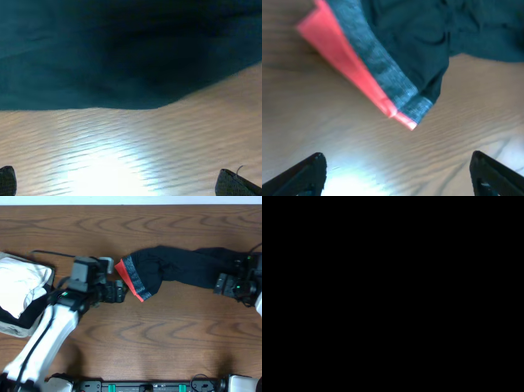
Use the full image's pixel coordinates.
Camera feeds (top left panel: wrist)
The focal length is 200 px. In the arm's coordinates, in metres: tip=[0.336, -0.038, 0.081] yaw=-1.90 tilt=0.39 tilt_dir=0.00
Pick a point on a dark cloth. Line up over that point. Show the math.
Dark cloth: pixel (74, 49)
Where the gripper would land: (129, 141)
Error right in the image: about -0.051 m
Error up in the image: about 0.085 m
Image right, in the arm's axes = (cos(yaw), sin(yaw)) = (cos(-1.90), sin(-1.90)) = (-0.323, -0.946)
Image up, in the arm's axes = (-sin(yaw), cos(yaw)) = (0.946, -0.323)
Move = error right * image right + error up * image up = -0.051 * (-0.323, -0.946) + 0.085 * (0.946, -0.323) = (0.097, 0.021) m
Target = tip + move = (0.336, -0.038) + (0.097, 0.021) = (0.433, -0.017) m
Length of the move = sqrt(0.097^2 + 0.021^2) = 0.099 m
Lined up already (within 0.02 m)? 0.099 >= 0.02, so no
